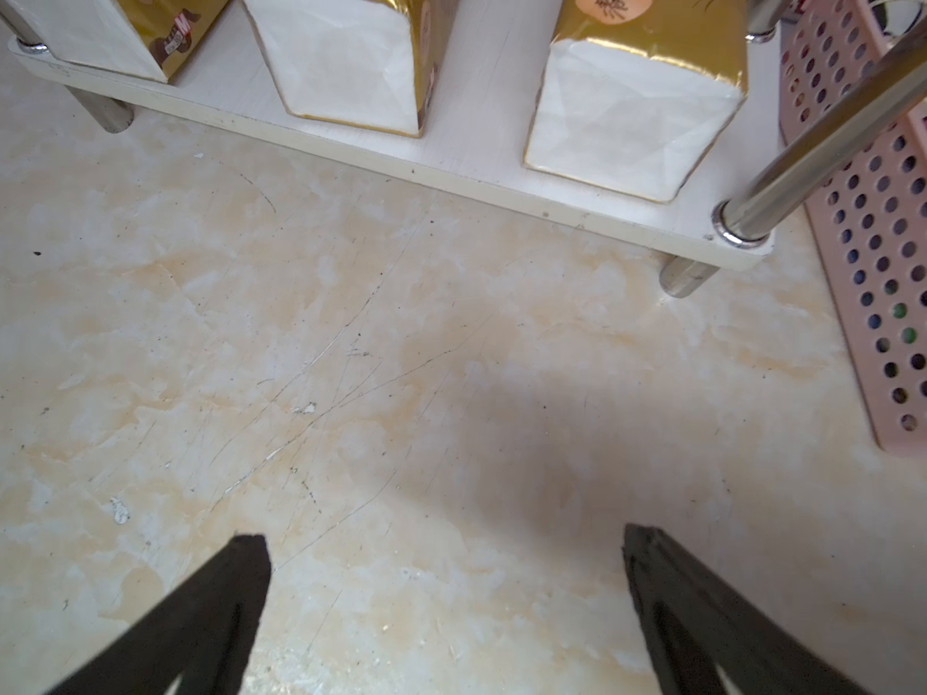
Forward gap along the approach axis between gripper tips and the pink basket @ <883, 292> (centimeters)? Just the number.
16.7
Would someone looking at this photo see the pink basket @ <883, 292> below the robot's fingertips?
no
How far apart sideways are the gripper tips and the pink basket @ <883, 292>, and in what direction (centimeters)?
27.0 right
